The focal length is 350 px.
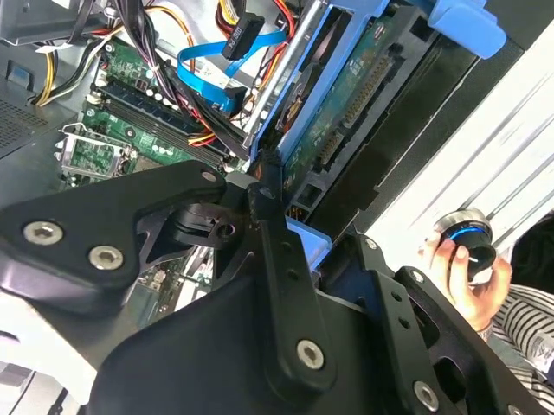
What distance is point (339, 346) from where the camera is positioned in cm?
7.6

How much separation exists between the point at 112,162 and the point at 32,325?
1.161ft

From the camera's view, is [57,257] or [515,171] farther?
[515,171]

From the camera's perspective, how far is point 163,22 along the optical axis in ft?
1.055

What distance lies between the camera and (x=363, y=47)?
0.110 m

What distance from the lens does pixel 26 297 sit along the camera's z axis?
61mm

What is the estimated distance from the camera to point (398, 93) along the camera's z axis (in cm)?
10.1

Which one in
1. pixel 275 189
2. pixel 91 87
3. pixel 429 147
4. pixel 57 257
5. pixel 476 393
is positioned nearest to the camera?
pixel 57 257

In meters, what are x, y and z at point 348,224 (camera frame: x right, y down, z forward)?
(0.027, 0.007, 0.125)

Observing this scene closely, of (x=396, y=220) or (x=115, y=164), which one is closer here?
(x=115, y=164)

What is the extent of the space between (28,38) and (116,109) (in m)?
0.132

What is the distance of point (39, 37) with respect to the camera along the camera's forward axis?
21.9cm

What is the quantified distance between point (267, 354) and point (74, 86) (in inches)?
14.56

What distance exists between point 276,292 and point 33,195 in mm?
387

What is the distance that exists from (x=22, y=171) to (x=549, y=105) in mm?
530

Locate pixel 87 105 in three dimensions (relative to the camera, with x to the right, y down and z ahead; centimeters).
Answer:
(-19.4, -10.4, 35.2)

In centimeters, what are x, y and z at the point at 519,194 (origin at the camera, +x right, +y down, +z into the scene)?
(29.8, -1.4, 41.4)

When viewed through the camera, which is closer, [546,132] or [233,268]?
[233,268]

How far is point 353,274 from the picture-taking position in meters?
0.110

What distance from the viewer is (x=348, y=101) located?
0.351 feet

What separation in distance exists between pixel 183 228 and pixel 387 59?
0.250ft

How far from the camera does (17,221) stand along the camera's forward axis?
0.205 ft

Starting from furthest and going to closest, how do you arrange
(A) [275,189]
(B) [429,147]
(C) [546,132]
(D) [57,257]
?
(C) [546,132] → (B) [429,147] → (A) [275,189] → (D) [57,257]
